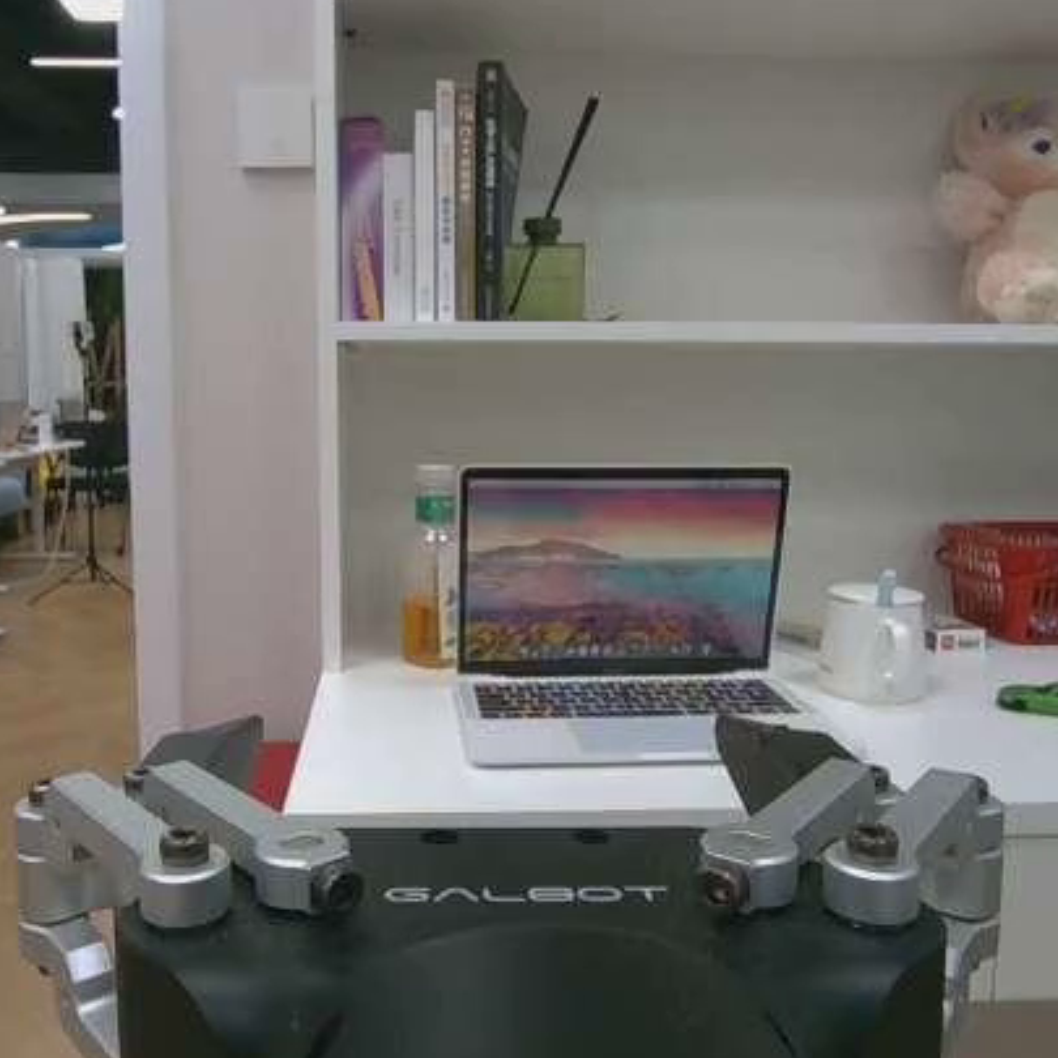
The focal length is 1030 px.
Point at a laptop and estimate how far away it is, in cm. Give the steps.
Location: (620, 586)
Opposite edges: (458, 617), (771, 617)
Size in pixels = 771 - 458 = 313 px
Real size ~ 29.6 cm
Depth = focal length * real size / size in pixels = 1030 * 29.6 / 313 = 97.4 cm
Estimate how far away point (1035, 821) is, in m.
0.707
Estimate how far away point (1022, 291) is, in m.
1.026
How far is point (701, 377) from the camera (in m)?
1.240
